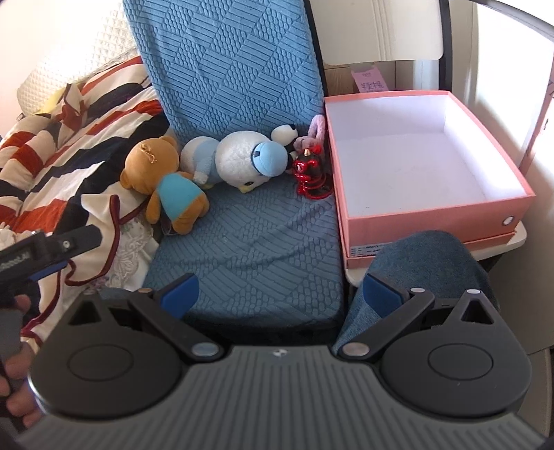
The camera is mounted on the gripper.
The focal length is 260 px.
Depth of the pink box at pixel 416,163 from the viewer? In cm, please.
45.8 centimeters
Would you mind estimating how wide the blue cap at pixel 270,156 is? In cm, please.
6.5 centimeters
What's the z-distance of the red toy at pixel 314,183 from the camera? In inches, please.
18.0 inches
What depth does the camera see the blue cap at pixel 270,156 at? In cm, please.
43.9 centimeters
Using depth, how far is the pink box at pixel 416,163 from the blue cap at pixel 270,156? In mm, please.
296 millimeters
